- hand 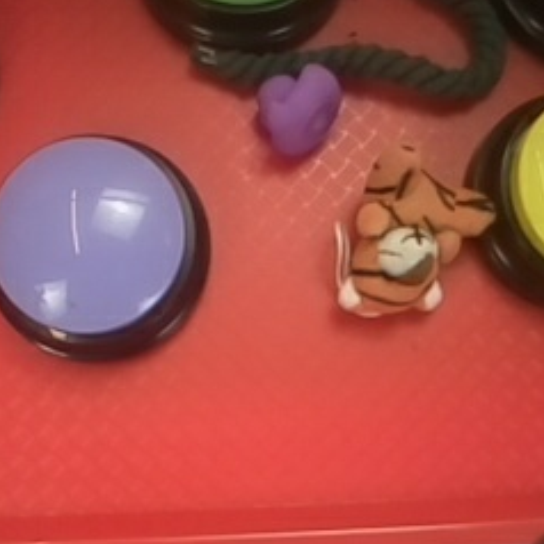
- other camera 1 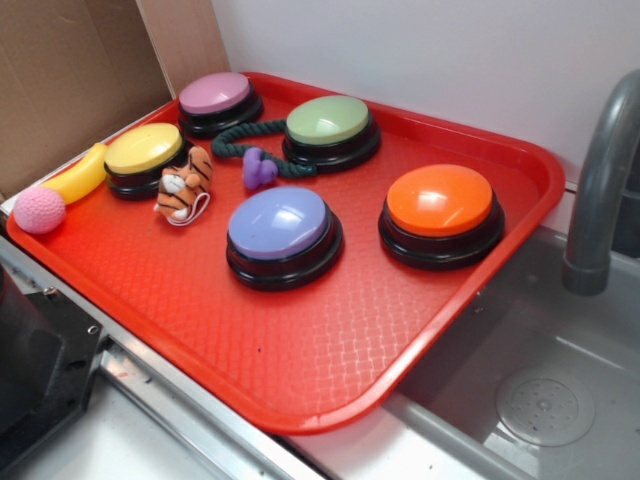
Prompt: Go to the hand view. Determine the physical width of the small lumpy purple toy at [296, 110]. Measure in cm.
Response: 3.2

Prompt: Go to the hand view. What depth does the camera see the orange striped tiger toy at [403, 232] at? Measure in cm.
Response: 27.1

